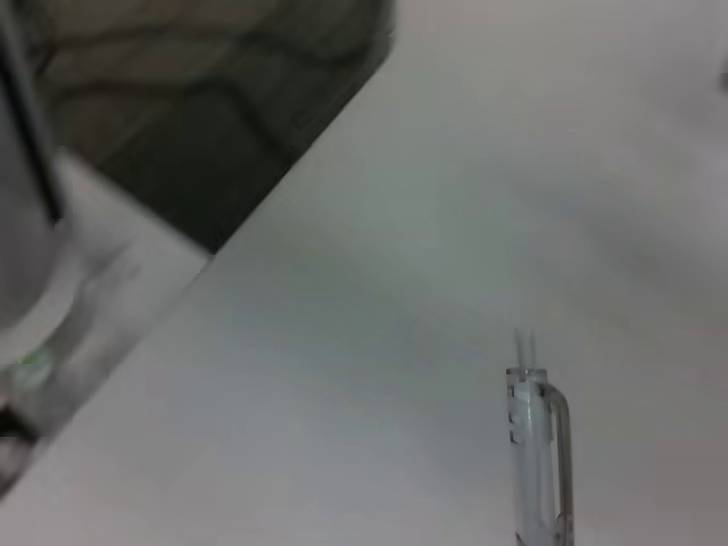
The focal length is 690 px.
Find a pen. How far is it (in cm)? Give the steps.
Position in the image: (535, 455)
Edge pixels: (510, 440), (570, 437)
Span in the image = √((570 - 510)² + (440 - 437)²) = 60 px
True span ≈ 2.8 cm
Distance from the camera = focal length · true span / span in the image = 690 · 2.8 / 60 = 32.2 cm
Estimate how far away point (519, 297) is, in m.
0.341
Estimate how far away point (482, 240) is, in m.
0.350
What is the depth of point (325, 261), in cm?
32.7
